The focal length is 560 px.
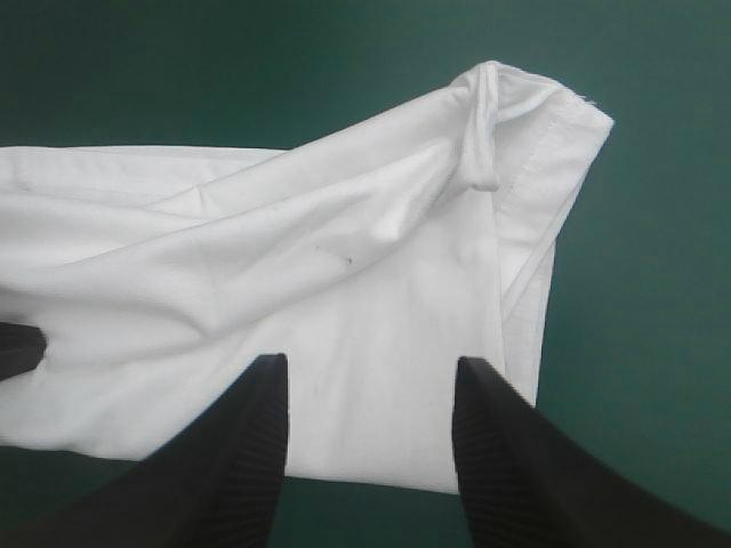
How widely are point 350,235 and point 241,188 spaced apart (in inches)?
2.58

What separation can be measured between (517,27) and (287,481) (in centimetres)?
24.9

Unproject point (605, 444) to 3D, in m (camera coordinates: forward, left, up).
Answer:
(0.256, -0.109, -0.089)

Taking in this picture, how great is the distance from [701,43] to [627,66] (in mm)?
31

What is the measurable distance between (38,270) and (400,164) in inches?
8.35

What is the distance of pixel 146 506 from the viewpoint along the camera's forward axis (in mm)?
66

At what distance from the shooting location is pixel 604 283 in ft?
0.844

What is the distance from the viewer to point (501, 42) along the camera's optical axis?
268 mm

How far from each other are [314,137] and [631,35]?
154mm

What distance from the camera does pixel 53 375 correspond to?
0.314 m

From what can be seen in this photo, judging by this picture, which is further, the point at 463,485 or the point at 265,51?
the point at 265,51

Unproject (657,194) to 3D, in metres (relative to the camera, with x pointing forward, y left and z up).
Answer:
(0.253, -0.130, 0.024)

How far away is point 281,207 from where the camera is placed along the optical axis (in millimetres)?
266

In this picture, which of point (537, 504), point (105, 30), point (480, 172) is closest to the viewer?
point (537, 504)

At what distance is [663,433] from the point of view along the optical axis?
251 millimetres

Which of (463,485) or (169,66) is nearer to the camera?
(463,485)

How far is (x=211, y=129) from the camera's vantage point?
29.9 centimetres

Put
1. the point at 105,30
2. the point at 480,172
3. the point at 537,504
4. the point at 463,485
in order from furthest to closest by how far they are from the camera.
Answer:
the point at 105,30
the point at 480,172
the point at 463,485
the point at 537,504

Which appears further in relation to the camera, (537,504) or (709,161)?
(709,161)

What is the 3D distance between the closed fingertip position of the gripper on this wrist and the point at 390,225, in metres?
0.152

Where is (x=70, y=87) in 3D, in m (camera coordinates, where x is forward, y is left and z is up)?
(0.318, 0.164, 0.090)

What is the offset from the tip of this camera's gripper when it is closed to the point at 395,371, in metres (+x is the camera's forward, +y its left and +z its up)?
(0.152, -0.014, -0.028)

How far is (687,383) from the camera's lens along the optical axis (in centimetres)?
24.9

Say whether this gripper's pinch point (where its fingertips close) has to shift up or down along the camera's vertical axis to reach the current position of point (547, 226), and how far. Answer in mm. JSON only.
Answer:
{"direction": "up", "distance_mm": 42}

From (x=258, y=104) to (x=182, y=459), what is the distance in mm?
241

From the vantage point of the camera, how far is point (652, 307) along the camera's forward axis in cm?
25.3

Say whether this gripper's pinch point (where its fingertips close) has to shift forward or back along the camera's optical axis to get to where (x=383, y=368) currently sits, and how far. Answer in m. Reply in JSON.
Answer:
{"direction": "forward", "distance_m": 0.153}
